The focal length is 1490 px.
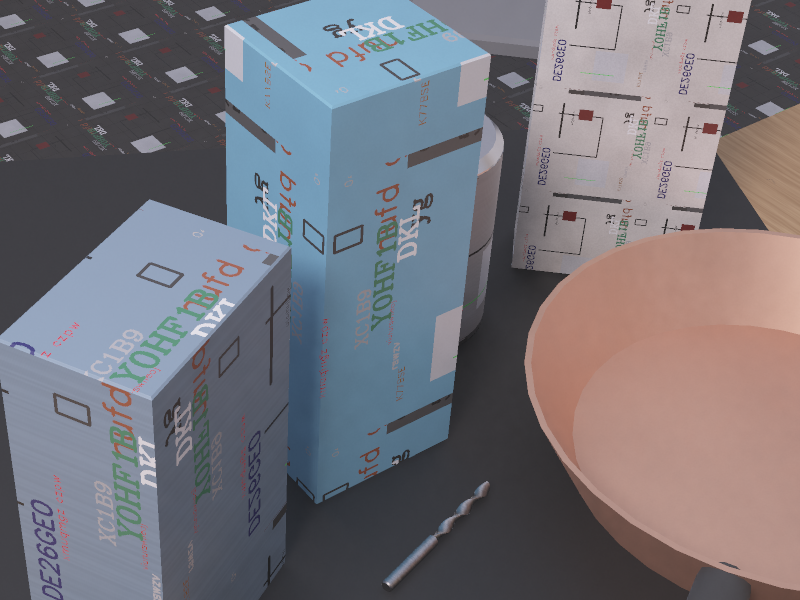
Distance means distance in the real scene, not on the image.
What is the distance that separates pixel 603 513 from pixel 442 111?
0.183m

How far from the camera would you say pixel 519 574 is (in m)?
0.628

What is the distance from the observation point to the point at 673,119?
72.7 cm

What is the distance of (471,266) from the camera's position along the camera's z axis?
706mm

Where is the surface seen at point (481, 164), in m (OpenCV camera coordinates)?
(0.037, -0.061, 0.673)

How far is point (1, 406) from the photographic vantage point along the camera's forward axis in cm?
68.7

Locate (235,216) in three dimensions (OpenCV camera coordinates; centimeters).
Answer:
(-6.8, -3.4, 61.7)

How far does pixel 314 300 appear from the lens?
1.924 ft

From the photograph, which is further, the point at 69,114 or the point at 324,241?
the point at 69,114

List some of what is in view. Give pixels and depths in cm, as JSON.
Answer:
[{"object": "box", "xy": [359, 217], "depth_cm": 56.6}]

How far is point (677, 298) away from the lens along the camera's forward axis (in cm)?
75.3

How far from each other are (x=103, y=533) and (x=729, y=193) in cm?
48.0

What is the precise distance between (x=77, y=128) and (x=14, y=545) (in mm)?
2026

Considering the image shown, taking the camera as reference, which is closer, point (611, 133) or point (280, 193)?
point (280, 193)

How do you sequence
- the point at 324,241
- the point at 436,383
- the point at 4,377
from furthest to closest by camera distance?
the point at 436,383 > the point at 324,241 > the point at 4,377

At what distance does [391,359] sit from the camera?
628 mm

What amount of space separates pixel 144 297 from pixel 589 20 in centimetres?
29.9

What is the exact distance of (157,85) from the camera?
2696mm
